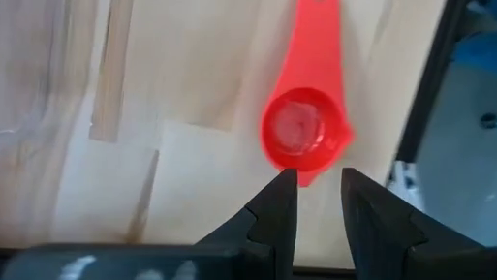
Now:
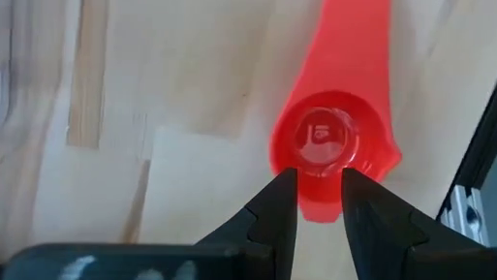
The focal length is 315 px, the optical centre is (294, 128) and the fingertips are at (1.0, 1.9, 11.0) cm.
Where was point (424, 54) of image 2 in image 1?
[366, 63]
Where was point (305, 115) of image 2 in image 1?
[282, 107]
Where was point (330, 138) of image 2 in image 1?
[301, 124]
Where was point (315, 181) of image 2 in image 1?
[292, 158]
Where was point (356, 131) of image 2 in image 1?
[320, 119]
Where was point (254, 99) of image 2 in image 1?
[241, 96]
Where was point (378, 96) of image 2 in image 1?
[335, 91]
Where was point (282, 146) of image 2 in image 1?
[267, 134]
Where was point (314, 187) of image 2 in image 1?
[292, 162]
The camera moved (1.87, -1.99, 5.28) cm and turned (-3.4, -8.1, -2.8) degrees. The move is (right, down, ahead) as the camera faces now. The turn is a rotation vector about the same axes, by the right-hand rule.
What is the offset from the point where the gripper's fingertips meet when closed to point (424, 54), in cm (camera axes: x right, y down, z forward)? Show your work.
In image 1: (366, 63)
Lens distortion: small
Without the rotation = (366, 63) rotated by (3.4, 8.1, 2.8) degrees = (420, 45)
Parallax in y = 45 - 54 = -9 px, too small to triangulate
Depth by eye: about 18.1 cm
Right of the camera = (x - centre x) * depth / focal length = (424 - 294) * 18.1 / 315 = 7.5 cm
Down from the camera = (y - centre y) * depth / focal length = (54 - 128) * 18.1 / 315 = -4.3 cm
From the fingertips = (right, down, depth) - fingertips = (7.5, -4.3, 18.1) - (1.0, 1.9, 11.0) = (6.5, -6.2, 7.1) cm
Between the fingers? no
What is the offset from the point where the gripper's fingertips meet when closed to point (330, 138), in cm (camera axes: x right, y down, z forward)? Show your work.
In image 1: (301, 124)
Lens distortion: small
Without the rotation = (301, 124) rotated by (3.4, 8.1, 2.8) degrees = (347, 107)
Parallax in y = 107 - 138 = -31 px
Pixels from centre = 107 - 128 = -21 px
Depth = (focal length * move down - pixels from centre * move ahead) / parallax = (315 * (-1.99) - (-21) * 5.28) / (-31) = (-626.85 - (-110.88)) / (-31) = -515.97 / (-31) = 16.6 cm
Right of the camera = (x - centre x) * depth / focal length = (330 - 294) * 16.6 / 315 = 1.9 cm
Down from the camera = (y - centre y) * depth / focal length = (138 - 128) * 16.6 / 315 = 0.5 cm
From the fingertips = (right, down, depth) - fingertips = (1.9, 0.5, 16.6) - (1.0, 1.9, 11.0) = (0.9, -1.4, 5.6) cm
Between the fingers? no
